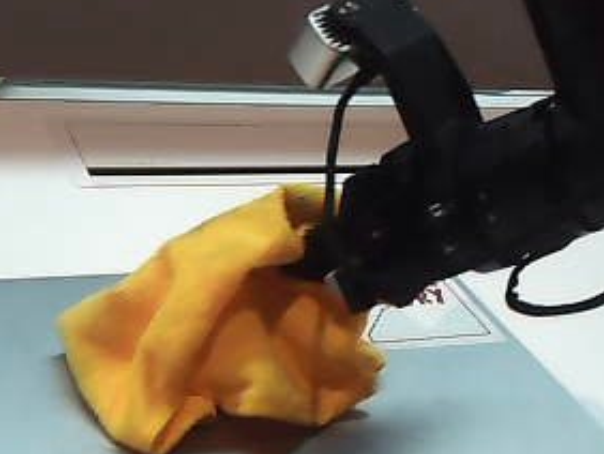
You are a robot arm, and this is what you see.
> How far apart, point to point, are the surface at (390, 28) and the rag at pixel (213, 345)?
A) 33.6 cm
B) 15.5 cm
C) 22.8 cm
B
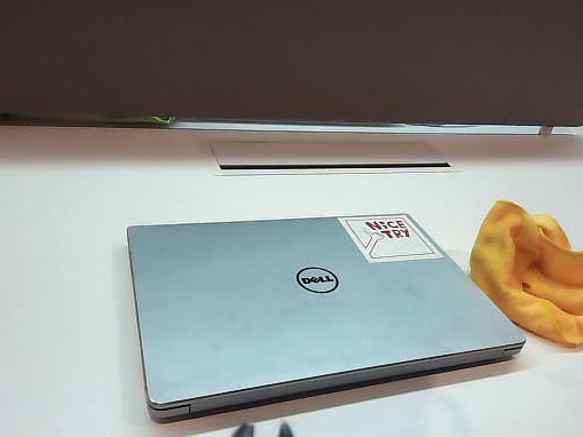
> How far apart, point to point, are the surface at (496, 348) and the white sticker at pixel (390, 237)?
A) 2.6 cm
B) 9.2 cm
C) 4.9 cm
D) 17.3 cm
D
